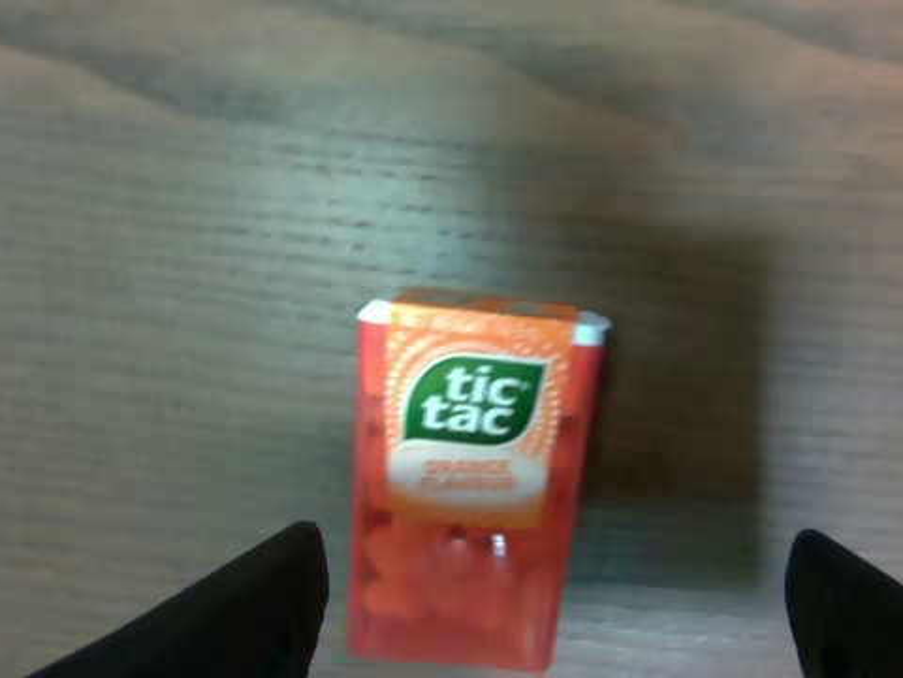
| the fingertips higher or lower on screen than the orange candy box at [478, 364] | lower |
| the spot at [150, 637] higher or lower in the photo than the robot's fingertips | lower |
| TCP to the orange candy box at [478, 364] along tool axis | 1.3 cm |
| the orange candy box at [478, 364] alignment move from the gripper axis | 1.1 cm to the left, 2.9 cm up |
